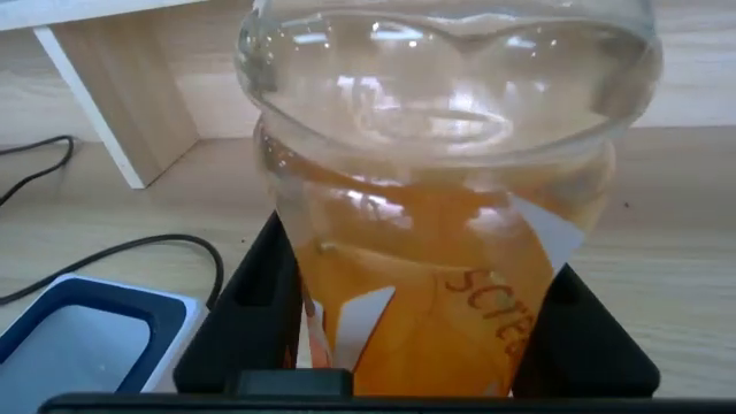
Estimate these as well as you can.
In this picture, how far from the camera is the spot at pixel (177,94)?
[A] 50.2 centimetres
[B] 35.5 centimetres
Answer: B
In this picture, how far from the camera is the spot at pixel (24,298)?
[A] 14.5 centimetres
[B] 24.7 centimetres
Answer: B
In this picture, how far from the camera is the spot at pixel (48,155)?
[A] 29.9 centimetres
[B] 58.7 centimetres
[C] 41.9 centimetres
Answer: C
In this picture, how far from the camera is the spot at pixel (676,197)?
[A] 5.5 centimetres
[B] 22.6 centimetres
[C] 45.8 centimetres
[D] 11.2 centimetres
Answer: B
